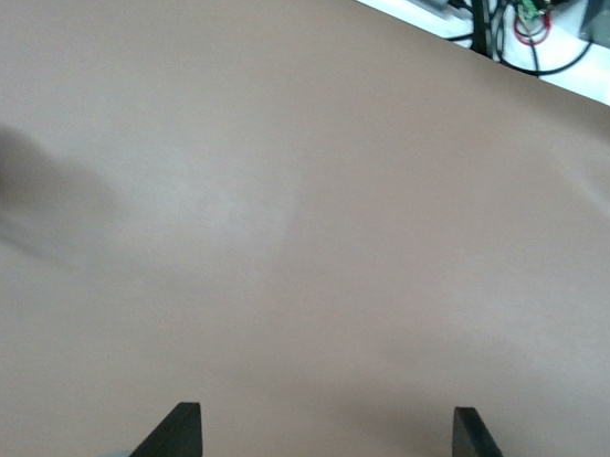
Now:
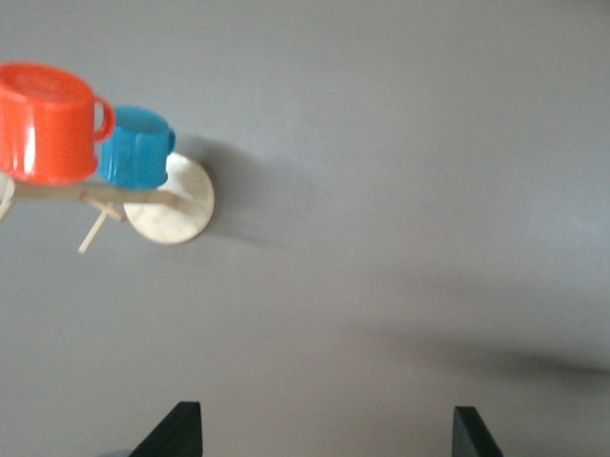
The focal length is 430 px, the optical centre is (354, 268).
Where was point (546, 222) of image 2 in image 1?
[374, 290]
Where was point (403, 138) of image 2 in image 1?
[225, 164]
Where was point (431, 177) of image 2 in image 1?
[249, 213]
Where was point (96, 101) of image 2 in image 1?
out of view
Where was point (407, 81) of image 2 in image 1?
[240, 102]
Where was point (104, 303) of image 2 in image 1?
out of view
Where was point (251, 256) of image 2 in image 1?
[18, 267]
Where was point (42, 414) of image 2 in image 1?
out of view
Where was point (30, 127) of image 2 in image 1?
out of view
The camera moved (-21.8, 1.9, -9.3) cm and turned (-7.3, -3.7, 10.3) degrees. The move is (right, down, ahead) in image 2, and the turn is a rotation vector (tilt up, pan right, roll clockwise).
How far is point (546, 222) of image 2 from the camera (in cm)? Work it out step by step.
In image 1: (374, 290)
Lens distortion: small
Corrected for the turn = (374, 290) rotated by (7.3, 3.7, -10.3) degrees = (401, 229)
Disparity in x = 401 − 546 = -145 px
Pixels from centre = 401 − 354 = 47 px
Depth = (focal length × move right − pixels from centre × move ahead) ÷ disparity = (430 × (-21.8) − 47 × (-9.3)) ÷ (-145) = (-9374 − (-437.1)) ÷ (-145) = -8936.9 ÷ (-145) = 61.6 cm
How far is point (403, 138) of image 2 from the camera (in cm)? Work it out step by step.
In image 1: (225, 164)
Lens distortion: small
Corrected for the turn = (225, 164) rotated by (7.3, 3.7, -10.3) degrees = (229, 130)
Disparity in x = 229 − 403 = -174 px
Pixels from centre = 229 − 354 = -125 px
Depth = (focal length × move right − pixels from centre × move ahead) ÷ disparity = (430 × (-21.8) − (-125) × (-9.3)) ÷ (-174) = (-9374 − 1162.5) ÷ (-174) = -10536.5 ÷ (-174) = 60.6 cm
